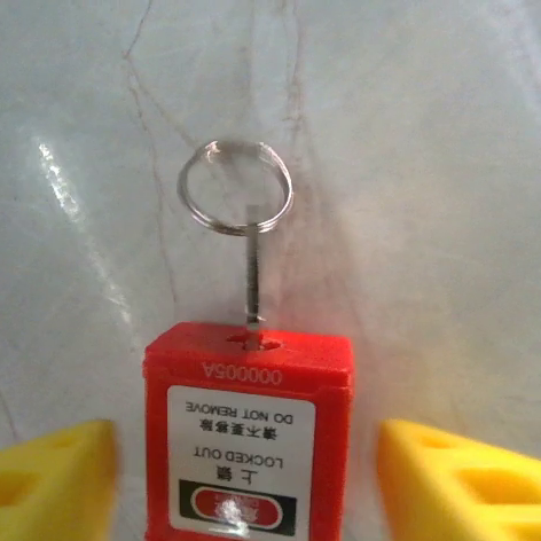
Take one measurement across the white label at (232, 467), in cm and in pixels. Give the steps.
Real size ≈ 2.5 cm
Endpoints: (168, 464), (310, 471)
Apparent size = √((310 - 168)² + (471 - 464)²) = 142 px
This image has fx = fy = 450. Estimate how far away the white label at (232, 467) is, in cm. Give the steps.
Distance = focal length × real size / apparent size = 450 × 2.5 / 142 = 7.9 cm
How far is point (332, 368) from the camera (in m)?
0.074
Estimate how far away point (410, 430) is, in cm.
8.4
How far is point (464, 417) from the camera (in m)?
0.092
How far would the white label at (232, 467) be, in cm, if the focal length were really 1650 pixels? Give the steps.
Distance = focal length × real size / apparent size = 1650 × 2.5 / 142 = 29.0 cm
